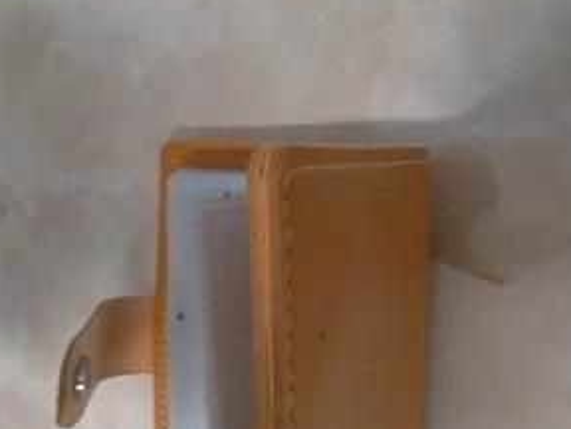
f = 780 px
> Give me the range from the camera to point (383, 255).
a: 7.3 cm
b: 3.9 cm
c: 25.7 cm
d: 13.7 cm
d
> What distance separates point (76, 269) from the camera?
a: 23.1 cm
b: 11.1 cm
a
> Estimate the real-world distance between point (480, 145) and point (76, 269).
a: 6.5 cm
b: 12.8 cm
b
